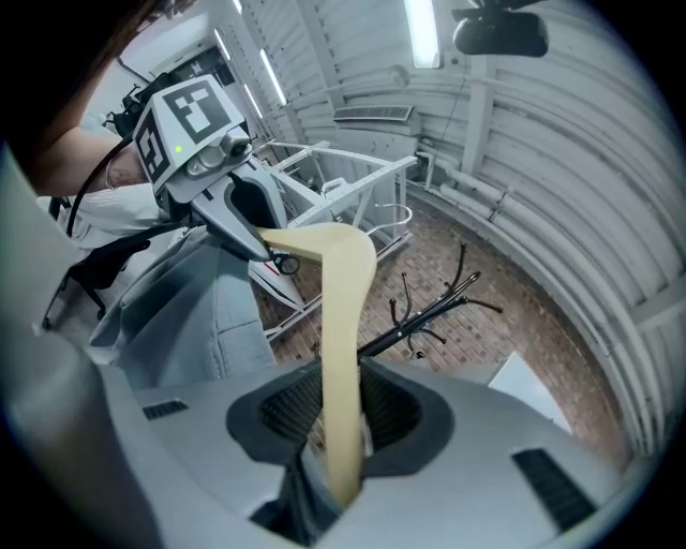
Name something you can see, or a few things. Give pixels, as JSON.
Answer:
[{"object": "strip light", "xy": [420, 31]}]

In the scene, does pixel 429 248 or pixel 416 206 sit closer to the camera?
pixel 429 248

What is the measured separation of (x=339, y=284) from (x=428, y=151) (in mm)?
1699

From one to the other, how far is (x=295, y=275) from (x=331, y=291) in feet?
4.357

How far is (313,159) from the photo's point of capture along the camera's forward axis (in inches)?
48.78

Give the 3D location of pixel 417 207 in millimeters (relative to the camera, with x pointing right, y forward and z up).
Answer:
(714, 1421, 658)

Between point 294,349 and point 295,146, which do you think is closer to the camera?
point 294,349

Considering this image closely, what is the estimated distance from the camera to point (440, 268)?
1083 millimetres

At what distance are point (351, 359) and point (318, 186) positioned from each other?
1713 millimetres

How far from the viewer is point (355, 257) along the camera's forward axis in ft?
0.417

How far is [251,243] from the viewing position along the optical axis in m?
0.137

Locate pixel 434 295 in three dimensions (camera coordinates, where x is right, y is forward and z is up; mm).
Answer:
(614, 1005, -135)

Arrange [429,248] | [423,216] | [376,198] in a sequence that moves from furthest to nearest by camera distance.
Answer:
[423,216]
[429,248]
[376,198]

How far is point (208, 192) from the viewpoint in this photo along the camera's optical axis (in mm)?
111

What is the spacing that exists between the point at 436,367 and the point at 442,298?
56.9 centimetres

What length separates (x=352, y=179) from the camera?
1056 millimetres

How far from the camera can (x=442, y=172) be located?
114.0cm

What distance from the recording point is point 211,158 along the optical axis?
0.351ft
